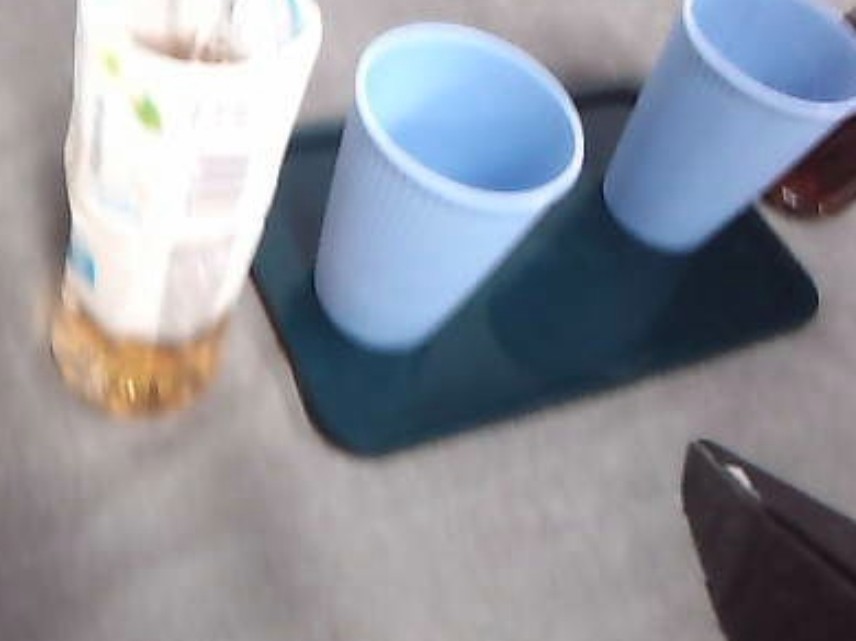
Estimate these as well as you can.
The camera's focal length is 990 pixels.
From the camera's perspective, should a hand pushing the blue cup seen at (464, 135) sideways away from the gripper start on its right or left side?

left

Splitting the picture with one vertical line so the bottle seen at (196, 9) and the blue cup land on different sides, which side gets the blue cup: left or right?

right

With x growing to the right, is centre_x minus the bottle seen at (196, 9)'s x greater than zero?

yes

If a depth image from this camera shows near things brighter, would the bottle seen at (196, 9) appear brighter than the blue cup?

yes

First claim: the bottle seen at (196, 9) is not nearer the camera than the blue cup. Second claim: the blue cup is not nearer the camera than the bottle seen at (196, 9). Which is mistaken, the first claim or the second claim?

the first claim

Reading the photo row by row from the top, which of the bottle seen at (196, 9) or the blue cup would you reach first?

the bottle

